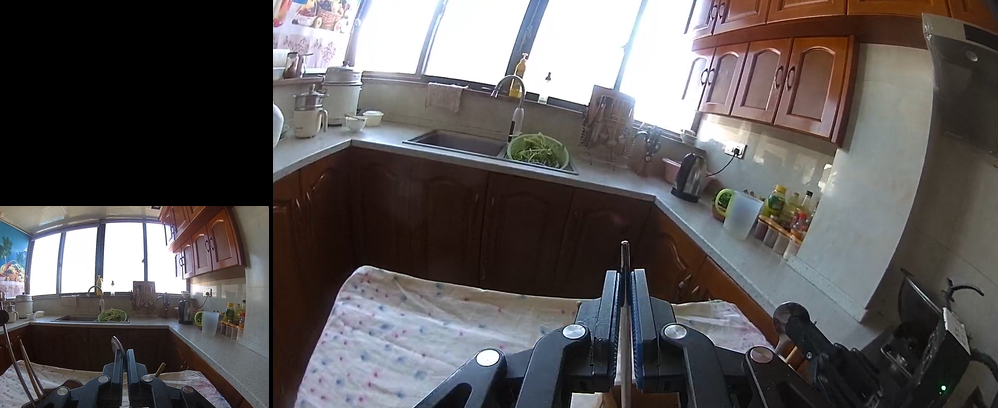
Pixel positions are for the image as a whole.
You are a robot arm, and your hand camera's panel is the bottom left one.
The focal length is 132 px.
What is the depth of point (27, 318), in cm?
130.9
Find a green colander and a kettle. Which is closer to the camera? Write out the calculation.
Green colander: at (112, 316), depth ~ 139.8 cm
Kettle: at (185, 311), depth ~ 113.4 cm
Depths: 113.4 < 139.8
Closer: kettle
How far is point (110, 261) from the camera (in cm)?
177.7
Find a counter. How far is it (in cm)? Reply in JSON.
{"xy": [216, 343], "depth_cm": 60.6}
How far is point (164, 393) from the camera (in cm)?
6.3
